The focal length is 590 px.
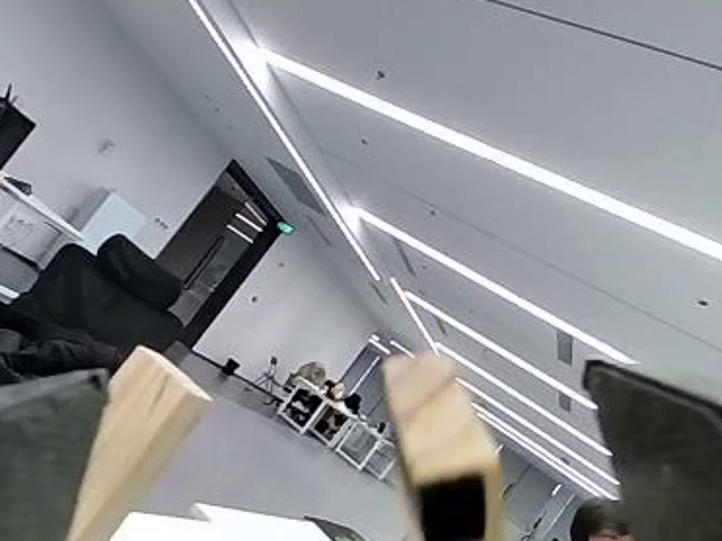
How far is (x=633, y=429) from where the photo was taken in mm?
84

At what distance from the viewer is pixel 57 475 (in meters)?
0.072

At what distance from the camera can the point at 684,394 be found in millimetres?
74

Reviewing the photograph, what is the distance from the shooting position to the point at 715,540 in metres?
0.063
